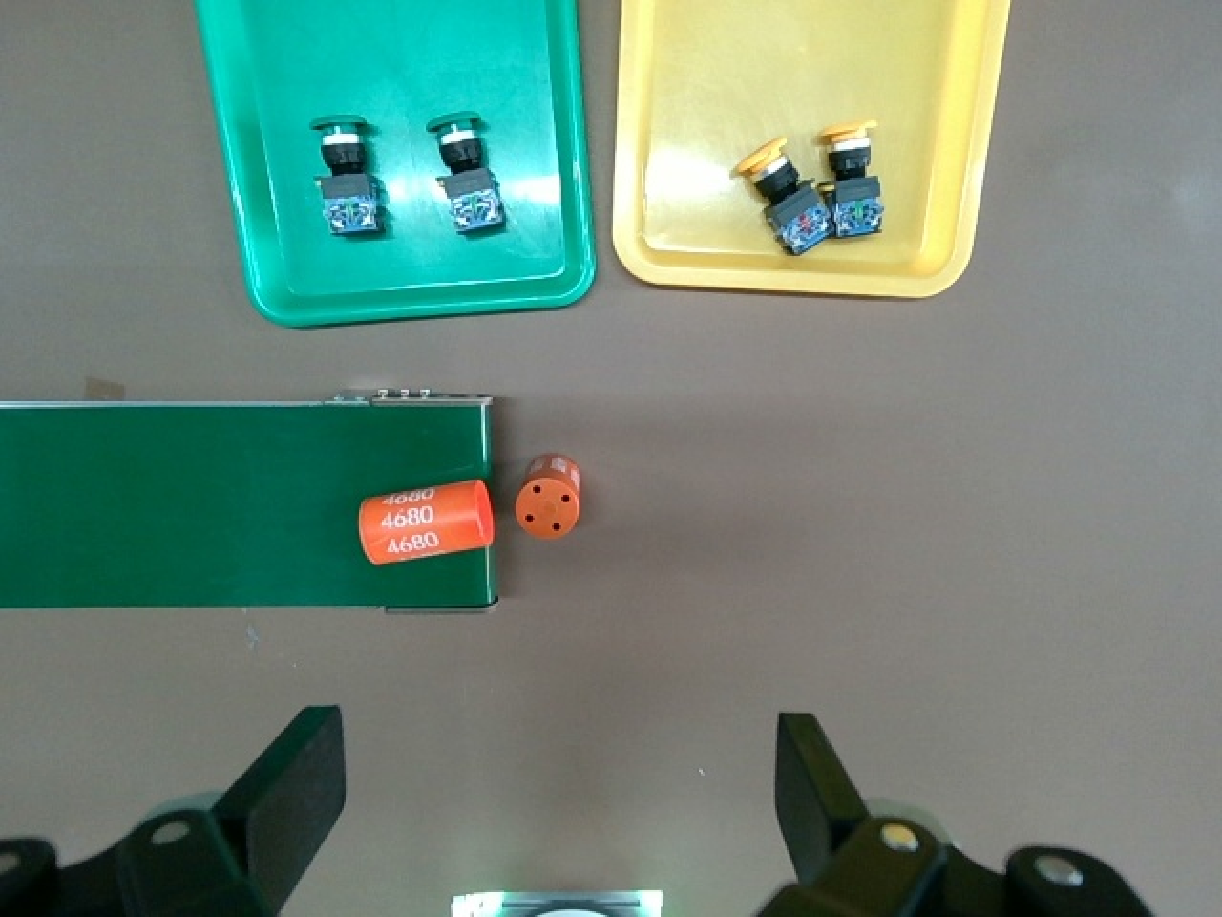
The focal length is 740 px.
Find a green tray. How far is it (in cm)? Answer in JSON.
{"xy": [291, 62], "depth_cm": 52.0}
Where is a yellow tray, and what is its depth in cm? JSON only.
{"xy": [728, 75], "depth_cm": 53.1}
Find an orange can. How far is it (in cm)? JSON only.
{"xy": [417, 524], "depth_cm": 50.3}
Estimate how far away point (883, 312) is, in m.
0.574
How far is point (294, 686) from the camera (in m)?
0.635
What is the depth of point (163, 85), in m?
0.521
